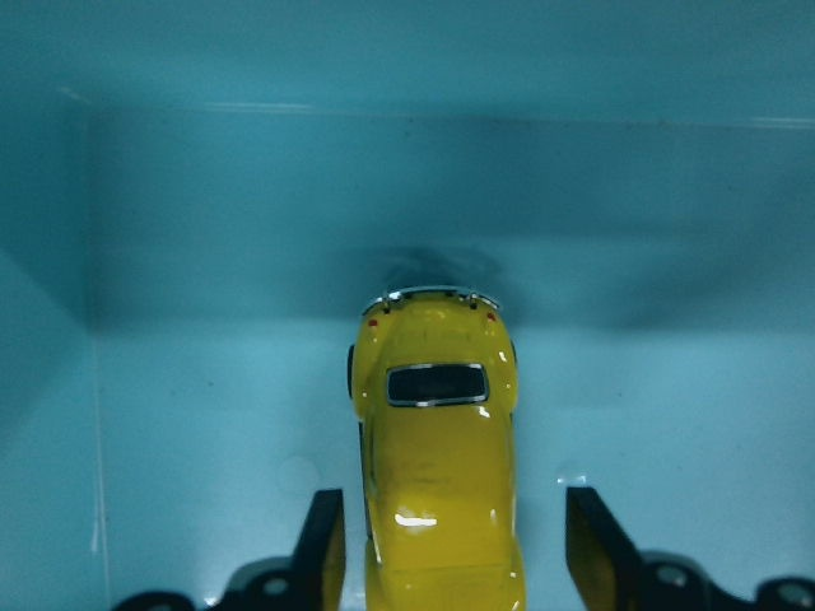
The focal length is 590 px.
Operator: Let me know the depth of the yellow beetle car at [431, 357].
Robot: 0.155 m
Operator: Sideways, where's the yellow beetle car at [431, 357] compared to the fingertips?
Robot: 0.006 m to the left
